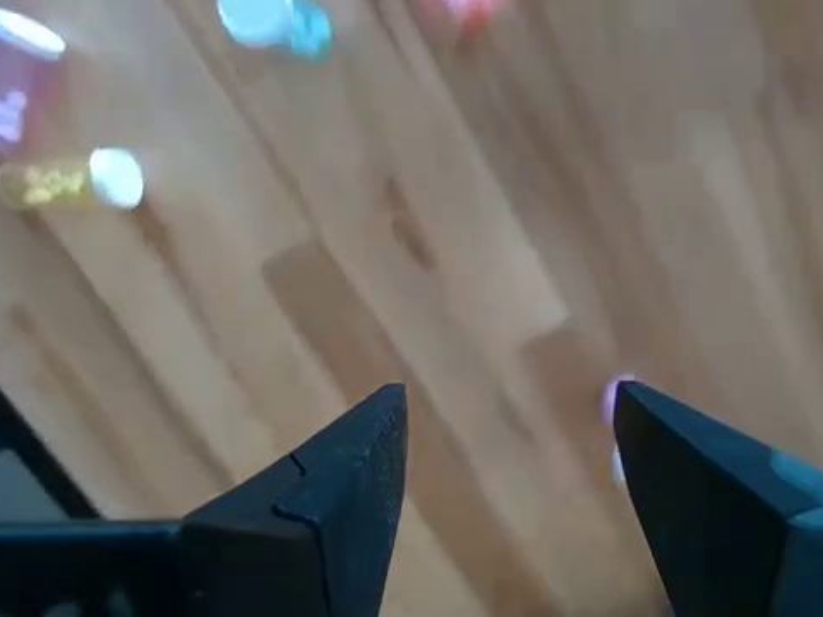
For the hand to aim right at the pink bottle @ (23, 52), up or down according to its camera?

Direction: up.

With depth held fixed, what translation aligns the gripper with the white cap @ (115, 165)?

188 mm to the left and 27 mm up, then it's aligned.

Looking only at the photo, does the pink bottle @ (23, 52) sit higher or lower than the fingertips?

The pink bottle @ (23, 52) is higher in the photo.

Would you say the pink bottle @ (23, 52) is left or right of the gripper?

Confirmed: left.

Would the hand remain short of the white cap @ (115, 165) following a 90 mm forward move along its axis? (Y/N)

Y

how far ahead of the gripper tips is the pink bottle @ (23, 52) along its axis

Close to 194 mm.

